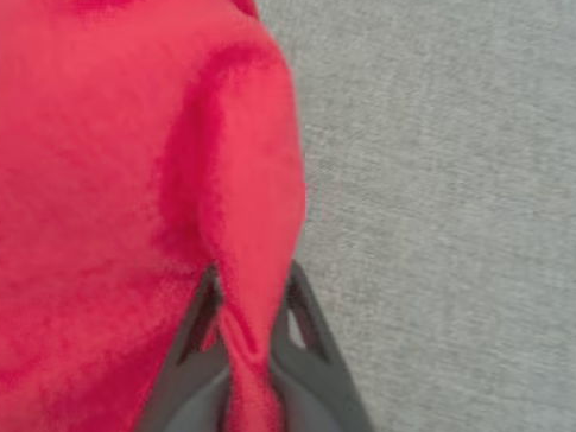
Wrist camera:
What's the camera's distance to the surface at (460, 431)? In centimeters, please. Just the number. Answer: 17.4
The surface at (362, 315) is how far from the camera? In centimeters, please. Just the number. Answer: 17.6
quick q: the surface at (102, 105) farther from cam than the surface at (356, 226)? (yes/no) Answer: No.
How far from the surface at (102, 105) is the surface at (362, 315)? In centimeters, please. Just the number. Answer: 11.0
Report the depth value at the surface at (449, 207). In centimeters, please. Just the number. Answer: 19.1
